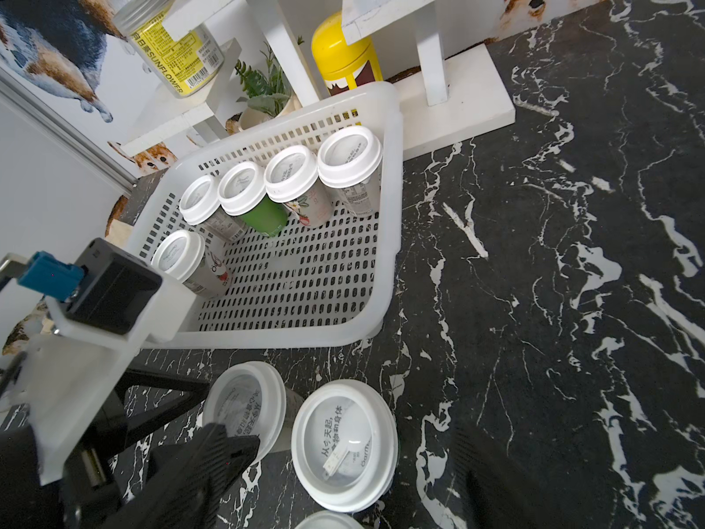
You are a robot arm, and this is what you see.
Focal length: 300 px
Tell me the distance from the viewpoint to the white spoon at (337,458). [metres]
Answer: Depth: 0.192 m.
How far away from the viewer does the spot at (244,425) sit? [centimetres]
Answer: Close to 23.5 cm.
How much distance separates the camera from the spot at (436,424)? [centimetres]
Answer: 23.9 cm, roughly.
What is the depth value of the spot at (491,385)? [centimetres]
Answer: 23.9 cm, roughly.
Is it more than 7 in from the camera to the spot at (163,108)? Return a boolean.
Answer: true
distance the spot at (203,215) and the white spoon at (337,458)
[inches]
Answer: Roughly 12.5 in.
